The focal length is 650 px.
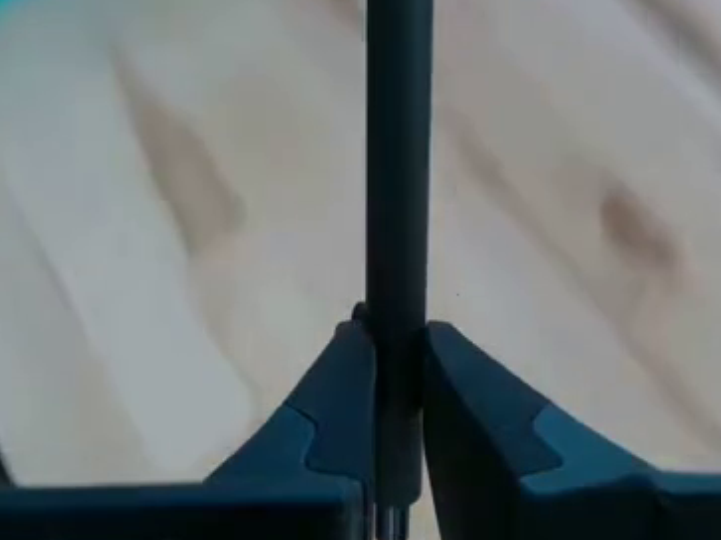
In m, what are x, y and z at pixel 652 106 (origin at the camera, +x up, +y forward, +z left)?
(0.063, 0.245, -0.111)

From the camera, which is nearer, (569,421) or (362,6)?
(569,421)

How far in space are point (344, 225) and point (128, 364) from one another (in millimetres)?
97

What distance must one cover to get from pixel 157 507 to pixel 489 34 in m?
0.257

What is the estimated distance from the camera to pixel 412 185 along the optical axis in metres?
0.095

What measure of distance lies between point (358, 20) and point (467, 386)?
22.2 centimetres

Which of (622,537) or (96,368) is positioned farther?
(96,368)

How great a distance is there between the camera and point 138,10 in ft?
0.921

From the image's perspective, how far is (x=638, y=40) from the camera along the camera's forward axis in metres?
0.252

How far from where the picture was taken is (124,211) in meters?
0.258

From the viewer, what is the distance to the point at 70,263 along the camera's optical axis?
25.5cm

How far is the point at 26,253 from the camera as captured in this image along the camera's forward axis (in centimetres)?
25.8

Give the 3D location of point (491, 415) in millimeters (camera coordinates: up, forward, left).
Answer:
(-16, 73, -15)

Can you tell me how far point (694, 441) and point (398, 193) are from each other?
174 mm

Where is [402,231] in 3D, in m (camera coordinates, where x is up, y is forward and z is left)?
(0.006, 0.096, -0.006)

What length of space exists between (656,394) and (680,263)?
1.86 inches

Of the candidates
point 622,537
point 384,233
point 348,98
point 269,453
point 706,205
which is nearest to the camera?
point 622,537

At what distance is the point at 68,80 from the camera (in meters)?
0.276

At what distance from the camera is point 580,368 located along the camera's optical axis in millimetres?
225

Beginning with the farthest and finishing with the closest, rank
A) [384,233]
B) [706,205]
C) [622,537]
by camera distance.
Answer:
[706,205]
[384,233]
[622,537]

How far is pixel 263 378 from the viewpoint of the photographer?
0.771 ft

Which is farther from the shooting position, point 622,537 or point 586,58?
point 586,58
